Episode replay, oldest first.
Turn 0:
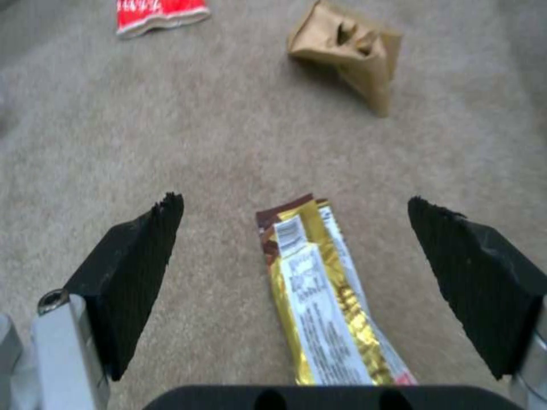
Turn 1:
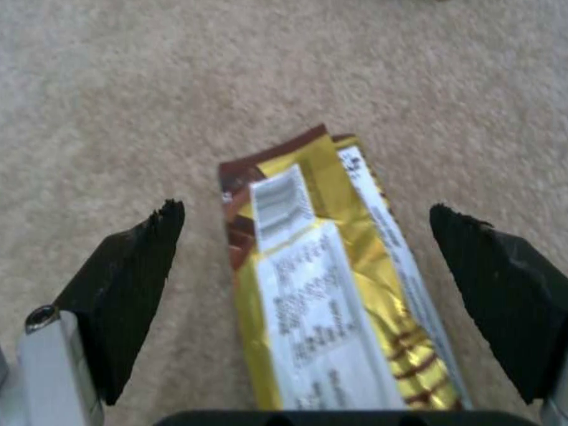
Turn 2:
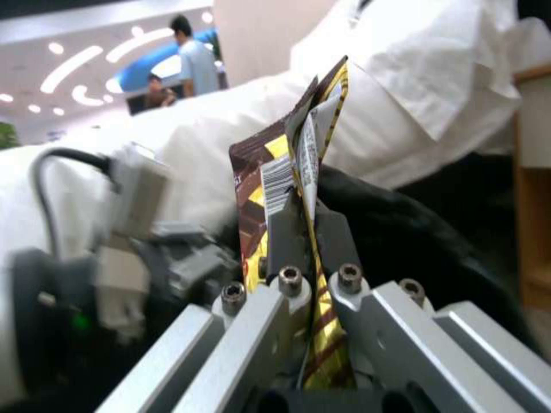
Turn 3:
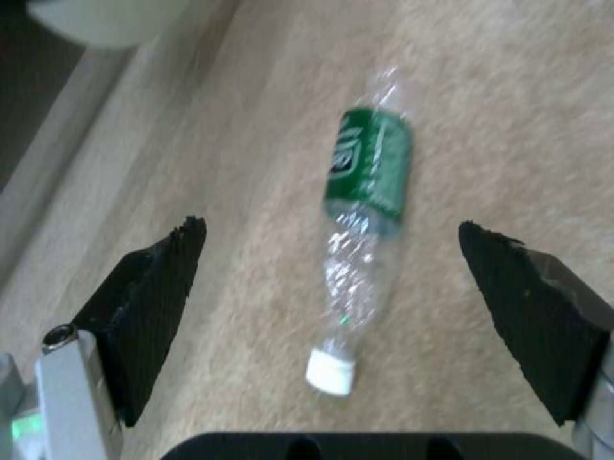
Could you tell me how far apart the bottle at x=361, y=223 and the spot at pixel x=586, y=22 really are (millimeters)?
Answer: 224
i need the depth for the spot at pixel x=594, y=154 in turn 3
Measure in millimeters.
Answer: 216
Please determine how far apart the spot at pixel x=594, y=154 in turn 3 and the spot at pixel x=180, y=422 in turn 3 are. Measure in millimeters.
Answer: 364
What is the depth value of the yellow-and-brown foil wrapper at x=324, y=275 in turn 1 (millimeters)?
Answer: 111
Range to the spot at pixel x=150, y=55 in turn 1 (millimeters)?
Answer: 215
